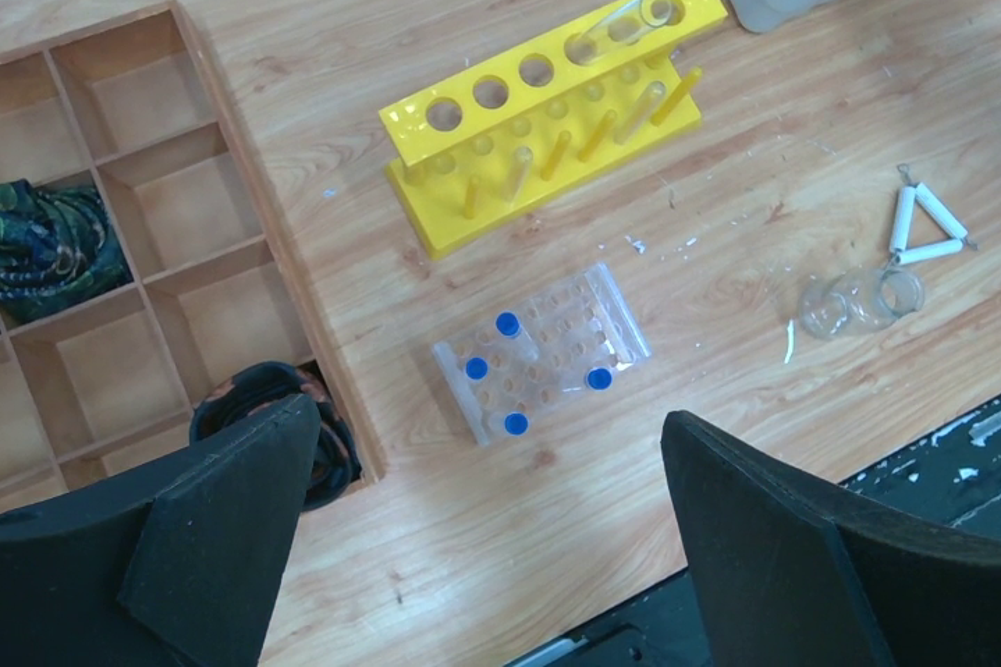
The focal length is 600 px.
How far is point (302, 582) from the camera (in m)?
0.408
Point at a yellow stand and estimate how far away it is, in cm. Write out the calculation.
Location: (493, 159)
Opposite edges: (395, 191), (671, 50)
Size in pixels = √((671 - 395)² + (191 - 50)²) = 310 px
Real size ≈ 23.7 cm
Depth = focal length · real size / size in pixels = 600 · 23.7 / 310 = 45.9 cm
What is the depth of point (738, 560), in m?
0.102
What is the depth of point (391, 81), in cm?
45.0
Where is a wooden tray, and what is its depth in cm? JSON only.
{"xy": [54, 405], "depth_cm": 37.8}
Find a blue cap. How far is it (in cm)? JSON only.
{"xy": [517, 422], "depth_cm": 35.0}
